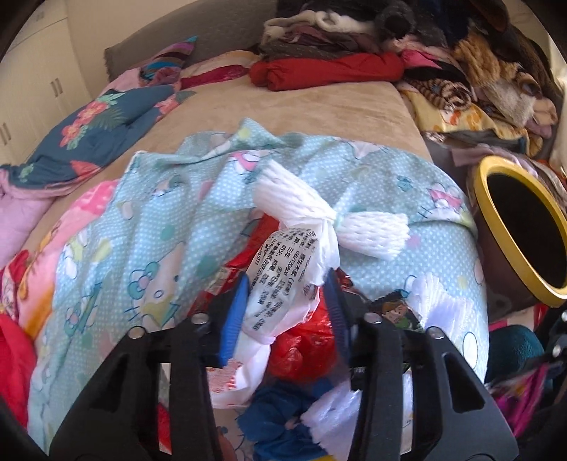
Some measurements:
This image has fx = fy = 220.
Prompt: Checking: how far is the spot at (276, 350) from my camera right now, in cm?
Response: Somewhere near 11.8 cm.

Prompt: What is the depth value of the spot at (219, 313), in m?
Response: Looks like 0.083 m.

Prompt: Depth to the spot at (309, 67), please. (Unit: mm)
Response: It's 535 mm away.

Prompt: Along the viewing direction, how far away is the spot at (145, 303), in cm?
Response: The camera is 18.1 cm from the spot at (145, 303).

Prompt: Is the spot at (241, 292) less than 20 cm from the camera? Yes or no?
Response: Yes.

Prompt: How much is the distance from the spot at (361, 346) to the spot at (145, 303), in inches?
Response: Around 8.2 in, point to point.

